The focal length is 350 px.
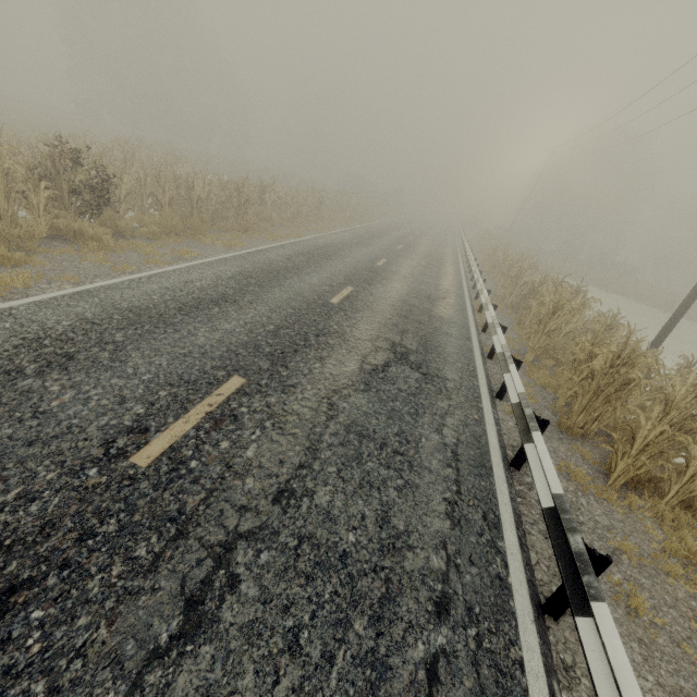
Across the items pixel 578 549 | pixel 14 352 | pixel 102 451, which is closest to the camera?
pixel 578 549

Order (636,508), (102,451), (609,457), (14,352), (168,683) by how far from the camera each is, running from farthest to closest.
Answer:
(609,457) > (636,508) > (14,352) > (102,451) > (168,683)

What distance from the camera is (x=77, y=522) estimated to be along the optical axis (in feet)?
8.49

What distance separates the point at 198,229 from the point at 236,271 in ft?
12.8

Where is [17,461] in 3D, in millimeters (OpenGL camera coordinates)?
(-2743, -936, -2893)

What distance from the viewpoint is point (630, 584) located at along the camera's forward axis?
12.1 ft

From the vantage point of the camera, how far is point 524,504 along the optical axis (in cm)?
434

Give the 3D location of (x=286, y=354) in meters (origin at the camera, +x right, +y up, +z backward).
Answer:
(-0.99, -0.10, -5.60)

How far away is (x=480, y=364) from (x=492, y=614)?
17.9ft

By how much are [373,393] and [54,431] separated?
372cm

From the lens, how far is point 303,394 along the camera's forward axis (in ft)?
15.6

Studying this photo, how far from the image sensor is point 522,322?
11.7 m

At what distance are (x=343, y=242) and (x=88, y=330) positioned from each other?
42.5ft

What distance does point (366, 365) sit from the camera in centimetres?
602

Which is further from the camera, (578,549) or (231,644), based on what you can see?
(578,549)

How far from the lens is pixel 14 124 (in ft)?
70.0

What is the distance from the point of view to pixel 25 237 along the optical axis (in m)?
7.20

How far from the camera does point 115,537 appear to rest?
257cm

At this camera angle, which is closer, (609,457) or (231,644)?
(231,644)

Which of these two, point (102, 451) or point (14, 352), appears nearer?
point (102, 451)
